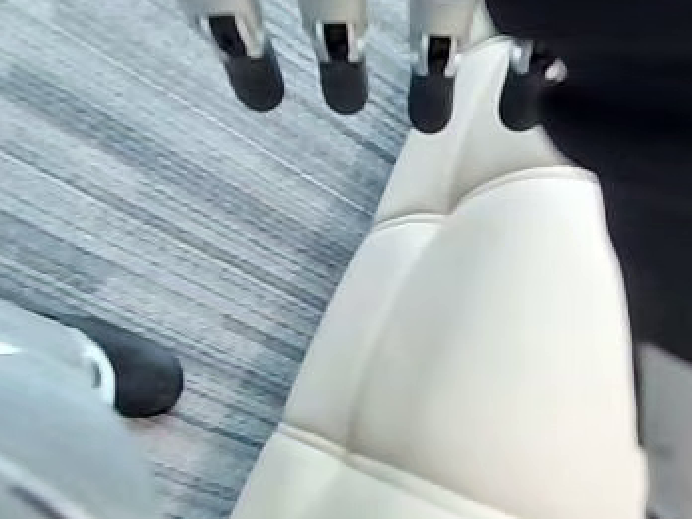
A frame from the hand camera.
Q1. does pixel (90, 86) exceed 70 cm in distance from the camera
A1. nope

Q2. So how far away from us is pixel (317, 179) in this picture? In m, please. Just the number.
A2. 0.624

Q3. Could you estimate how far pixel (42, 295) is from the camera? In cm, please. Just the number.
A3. 53.3

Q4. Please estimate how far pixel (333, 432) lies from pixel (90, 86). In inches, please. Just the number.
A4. 14.5

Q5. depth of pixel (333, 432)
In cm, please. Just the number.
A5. 43.6

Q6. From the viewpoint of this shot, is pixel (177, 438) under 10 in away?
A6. nope

